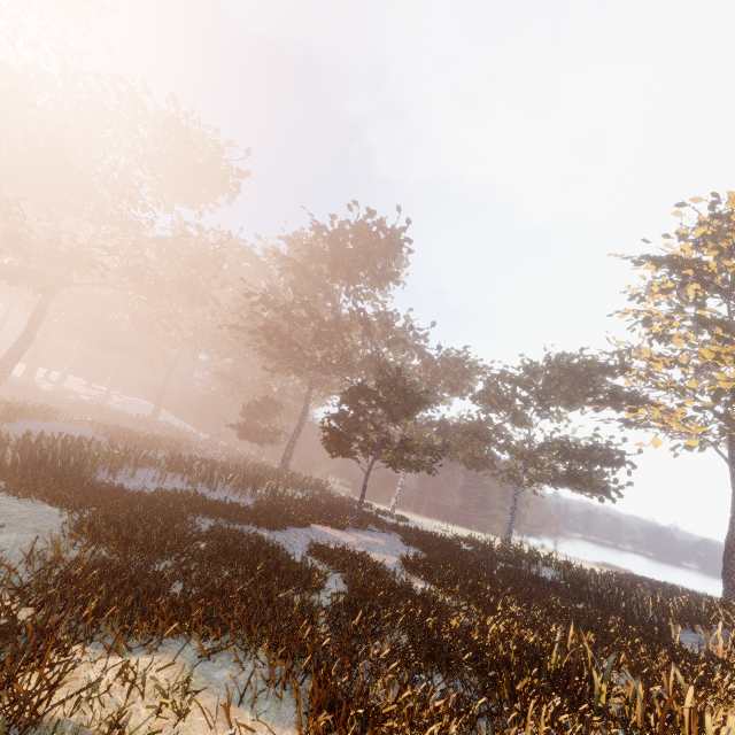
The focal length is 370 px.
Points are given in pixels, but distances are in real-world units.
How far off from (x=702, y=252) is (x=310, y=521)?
137 feet

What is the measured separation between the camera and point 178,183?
41.2 m

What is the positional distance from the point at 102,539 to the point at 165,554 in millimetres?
1452

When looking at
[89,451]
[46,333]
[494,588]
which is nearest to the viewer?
[494,588]

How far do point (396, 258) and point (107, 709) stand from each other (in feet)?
123

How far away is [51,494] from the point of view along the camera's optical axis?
35.6ft

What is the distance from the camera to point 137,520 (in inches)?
384

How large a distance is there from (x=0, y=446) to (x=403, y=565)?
1623 centimetres

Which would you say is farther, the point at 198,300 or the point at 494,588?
the point at 198,300

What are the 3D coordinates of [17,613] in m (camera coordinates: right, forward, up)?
(-4.42, 4.64, -3.11)

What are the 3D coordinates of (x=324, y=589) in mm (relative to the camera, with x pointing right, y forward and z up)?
(-1079, 9211, -5570)

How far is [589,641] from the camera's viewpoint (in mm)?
9852

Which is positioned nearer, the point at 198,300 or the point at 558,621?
the point at 558,621

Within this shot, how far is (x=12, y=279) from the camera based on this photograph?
108 ft

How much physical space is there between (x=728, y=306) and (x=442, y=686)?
39.3 metres

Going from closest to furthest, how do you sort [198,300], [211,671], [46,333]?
[211,671] < [198,300] < [46,333]

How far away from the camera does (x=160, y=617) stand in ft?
17.9

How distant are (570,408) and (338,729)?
1368 inches

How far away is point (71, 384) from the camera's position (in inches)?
2803

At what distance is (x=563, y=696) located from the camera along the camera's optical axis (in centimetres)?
607

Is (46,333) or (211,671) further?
(46,333)

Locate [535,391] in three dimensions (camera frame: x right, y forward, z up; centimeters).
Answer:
(1537, 3356, -215)

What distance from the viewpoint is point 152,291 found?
40.3m
